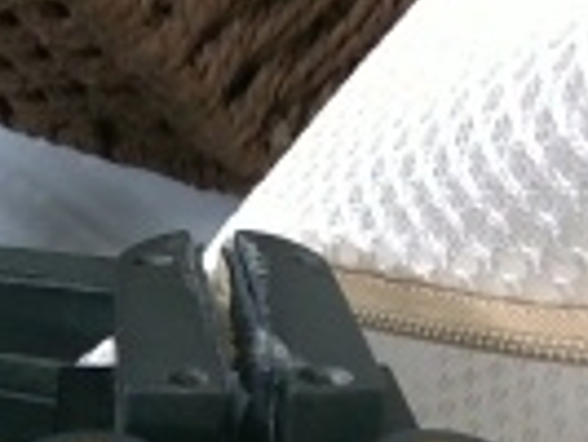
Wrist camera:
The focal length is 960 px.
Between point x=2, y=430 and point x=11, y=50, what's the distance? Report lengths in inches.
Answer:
4.5 in
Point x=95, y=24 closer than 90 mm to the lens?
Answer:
No
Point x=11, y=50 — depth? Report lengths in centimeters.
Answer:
21.5 cm
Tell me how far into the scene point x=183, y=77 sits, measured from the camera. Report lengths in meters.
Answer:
0.170 m
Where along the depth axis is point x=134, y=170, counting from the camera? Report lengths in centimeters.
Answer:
23.1 cm
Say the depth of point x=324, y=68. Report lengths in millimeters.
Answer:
188 mm
